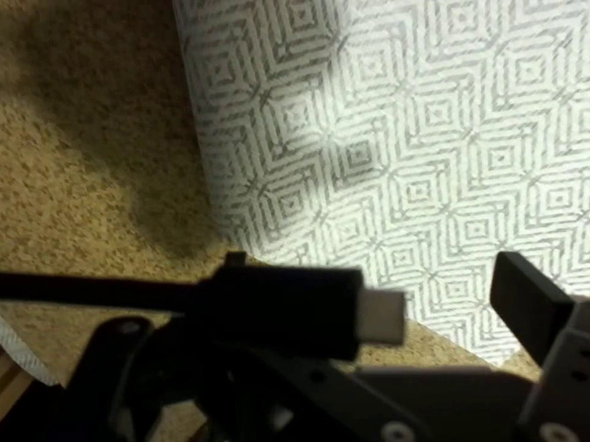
- camera to the grey-white patterned mat at x=444, y=135 distance pls
Measure in millimetres. Digits only.
= 374
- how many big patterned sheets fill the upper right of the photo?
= there's just one.
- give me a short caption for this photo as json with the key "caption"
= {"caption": "patterned sheet on a speckled surface, seen from above a gripper"}
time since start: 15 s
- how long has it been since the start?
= it's been 15 seconds.
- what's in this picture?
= a close view past a dark gripper of a grey and white geometric-patterned cloth or mat lying on a speckled tan surface.
- Would you say the point at x=32, y=83 lies more than 300 millimetres from where the camera is?
= Yes.
